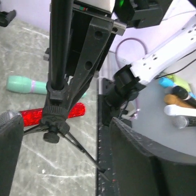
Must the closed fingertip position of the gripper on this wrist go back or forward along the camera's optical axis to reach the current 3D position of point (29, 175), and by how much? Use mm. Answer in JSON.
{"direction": "forward", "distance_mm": 216}

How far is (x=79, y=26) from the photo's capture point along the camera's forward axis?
17.7 cm

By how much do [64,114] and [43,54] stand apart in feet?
1.631

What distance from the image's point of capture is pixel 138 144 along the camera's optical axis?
9.1 cm

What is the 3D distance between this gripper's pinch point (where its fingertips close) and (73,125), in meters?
0.353

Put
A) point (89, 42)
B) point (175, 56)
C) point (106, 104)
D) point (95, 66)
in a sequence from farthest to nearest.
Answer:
point (106, 104) → point (175, 56) → point (95, 66) → point (89, 42)

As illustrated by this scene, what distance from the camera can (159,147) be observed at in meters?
0.090

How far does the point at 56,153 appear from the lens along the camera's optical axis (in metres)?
0.421

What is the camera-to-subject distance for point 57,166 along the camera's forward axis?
405 mm

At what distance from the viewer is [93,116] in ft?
1.801

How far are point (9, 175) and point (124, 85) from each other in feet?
1.420

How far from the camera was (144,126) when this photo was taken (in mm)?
638

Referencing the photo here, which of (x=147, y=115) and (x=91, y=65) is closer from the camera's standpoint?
(x=91, y=65)

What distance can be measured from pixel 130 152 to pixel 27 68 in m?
0.499

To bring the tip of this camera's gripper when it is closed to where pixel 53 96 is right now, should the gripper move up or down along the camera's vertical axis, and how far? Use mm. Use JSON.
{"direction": "up", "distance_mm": 19}

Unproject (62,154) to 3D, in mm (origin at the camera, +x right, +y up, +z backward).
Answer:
(-89, -140, -428)

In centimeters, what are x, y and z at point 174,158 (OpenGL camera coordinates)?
(2.9, -2.3, -7.2)

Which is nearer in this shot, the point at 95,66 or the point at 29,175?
the point at 95,66

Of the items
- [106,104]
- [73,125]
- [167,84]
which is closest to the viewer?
[73,125]

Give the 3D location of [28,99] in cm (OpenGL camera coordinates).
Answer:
(-19.1, -0.4, -46.2)

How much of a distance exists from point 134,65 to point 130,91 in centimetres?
7.5

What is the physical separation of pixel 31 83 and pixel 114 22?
13.26 inches

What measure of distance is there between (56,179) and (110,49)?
59.6cm

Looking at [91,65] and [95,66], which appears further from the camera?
[95,66]

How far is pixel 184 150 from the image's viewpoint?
67.7cm

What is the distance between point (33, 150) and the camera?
1.297ft

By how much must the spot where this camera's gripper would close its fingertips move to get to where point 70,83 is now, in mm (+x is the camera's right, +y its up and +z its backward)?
(-4, 34, -43)
